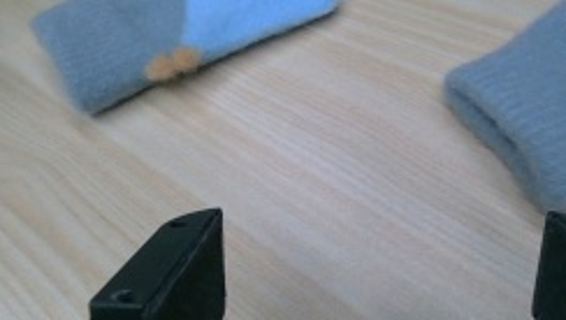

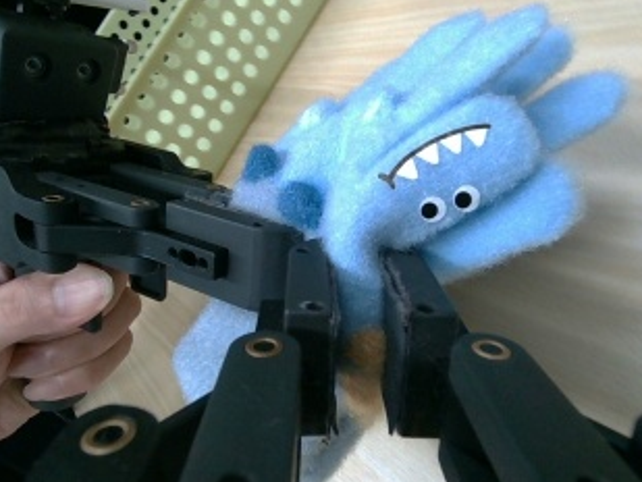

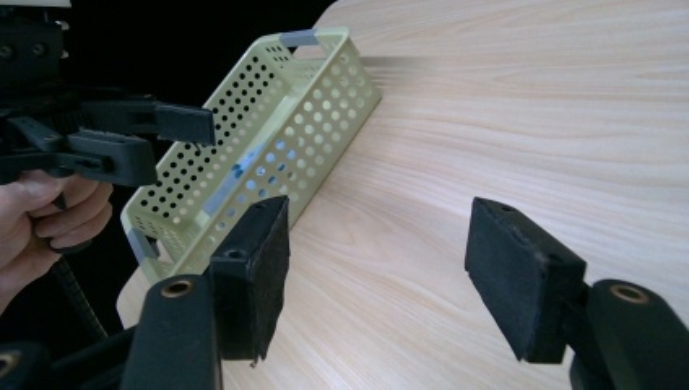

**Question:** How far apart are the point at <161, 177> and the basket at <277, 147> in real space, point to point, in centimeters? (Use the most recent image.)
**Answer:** The vector from the point at <161, 177> to the basket at <277, 147> has a length of 21.4 centimeters.

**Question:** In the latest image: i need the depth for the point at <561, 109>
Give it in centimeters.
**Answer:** Measured from the camera, the point at <561, 109> is 25.5 centimeters away.

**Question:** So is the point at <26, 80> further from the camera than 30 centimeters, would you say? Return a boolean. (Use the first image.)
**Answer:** False

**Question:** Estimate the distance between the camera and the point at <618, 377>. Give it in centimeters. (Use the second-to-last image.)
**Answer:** The estimated depth of the point at <618, 377> from the camera is 12.4 centimeters.

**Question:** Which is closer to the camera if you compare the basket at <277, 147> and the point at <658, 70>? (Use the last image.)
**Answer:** Of the basket at <277, 147> and the point at <658, 70>, the camera is closer to the point at <658, 70>.

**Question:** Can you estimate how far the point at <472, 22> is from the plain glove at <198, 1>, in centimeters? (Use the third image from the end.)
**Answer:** From the plain glove at <198, 1> to the point at <472, 22> it is 10.6 centimeters.

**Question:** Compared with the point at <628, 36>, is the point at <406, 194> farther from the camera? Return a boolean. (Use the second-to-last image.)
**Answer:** False

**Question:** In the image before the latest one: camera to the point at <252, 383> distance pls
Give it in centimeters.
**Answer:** The depth of the point at <252, 383> is 5.7 centimeters.

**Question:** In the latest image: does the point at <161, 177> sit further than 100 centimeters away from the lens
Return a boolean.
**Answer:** False

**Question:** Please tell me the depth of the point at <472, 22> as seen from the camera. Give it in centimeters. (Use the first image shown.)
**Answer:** The point at <472, 22> sits 18.7 centimeters from the camera.

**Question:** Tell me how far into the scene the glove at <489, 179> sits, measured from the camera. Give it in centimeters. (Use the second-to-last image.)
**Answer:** The glove at <489, 179> appears at a camera distance of 8.4 centimeters.

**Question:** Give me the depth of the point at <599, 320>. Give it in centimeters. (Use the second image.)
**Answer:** Relative to the camera, the point at <599, 320> sits at a depth of 13.3 centimeters.

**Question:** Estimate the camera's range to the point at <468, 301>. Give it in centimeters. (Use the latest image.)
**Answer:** In camera coordinates, the point at <468, 301> has a depth of 22.4 centimeters.

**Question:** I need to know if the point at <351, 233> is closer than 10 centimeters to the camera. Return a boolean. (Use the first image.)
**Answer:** False

